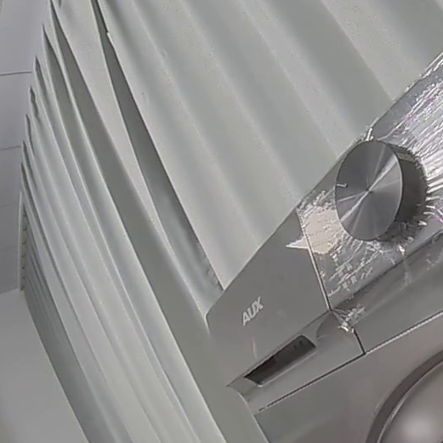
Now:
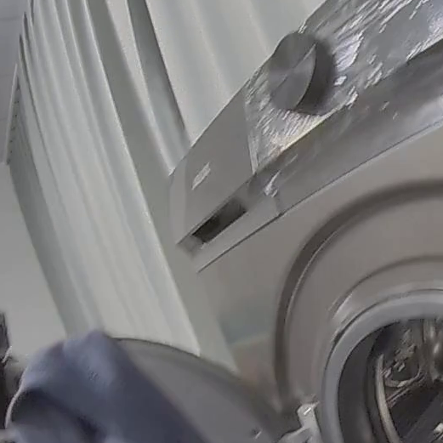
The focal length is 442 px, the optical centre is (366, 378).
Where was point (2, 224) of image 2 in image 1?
[22, 350]
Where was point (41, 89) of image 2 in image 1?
[50, 216]
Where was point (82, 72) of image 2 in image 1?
[90, 198]
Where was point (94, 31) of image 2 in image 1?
[99, 157]
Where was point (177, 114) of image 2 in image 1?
[190, 232]
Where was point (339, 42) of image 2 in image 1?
[428, 151]
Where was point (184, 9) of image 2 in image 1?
[187, 128]
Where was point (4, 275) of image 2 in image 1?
[28, 400]
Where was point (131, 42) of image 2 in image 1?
[137, 165]
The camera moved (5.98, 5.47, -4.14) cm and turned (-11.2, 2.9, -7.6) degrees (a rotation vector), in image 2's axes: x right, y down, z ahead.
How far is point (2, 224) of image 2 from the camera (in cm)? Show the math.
Match in image 1: (22, 350)
Lens distortion: too large to triangulate
Depth by eye ≈ 317.4 cm
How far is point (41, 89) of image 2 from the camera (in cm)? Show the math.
Match in image 1: (50, 216)
Lens distortion: too large to triangulate
Depth by eye ≈ 172.4 cm
